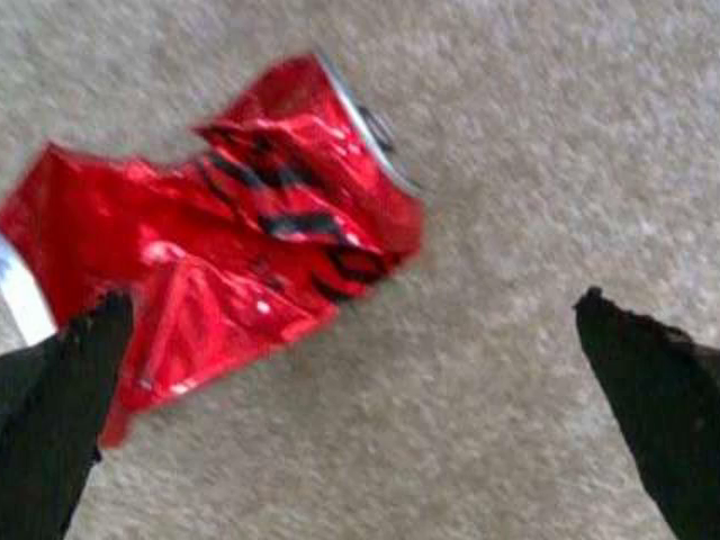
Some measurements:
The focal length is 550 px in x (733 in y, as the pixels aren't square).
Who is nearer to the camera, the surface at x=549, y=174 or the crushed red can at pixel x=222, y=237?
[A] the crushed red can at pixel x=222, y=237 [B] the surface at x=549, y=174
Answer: A
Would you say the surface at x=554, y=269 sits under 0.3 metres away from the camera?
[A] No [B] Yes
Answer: B
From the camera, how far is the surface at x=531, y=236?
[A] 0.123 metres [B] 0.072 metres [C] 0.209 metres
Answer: C
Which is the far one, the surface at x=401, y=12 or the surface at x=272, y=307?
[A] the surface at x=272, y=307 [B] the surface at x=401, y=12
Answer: B
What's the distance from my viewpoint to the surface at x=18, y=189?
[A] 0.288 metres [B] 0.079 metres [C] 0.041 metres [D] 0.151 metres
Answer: D
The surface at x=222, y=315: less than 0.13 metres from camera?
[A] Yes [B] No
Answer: B
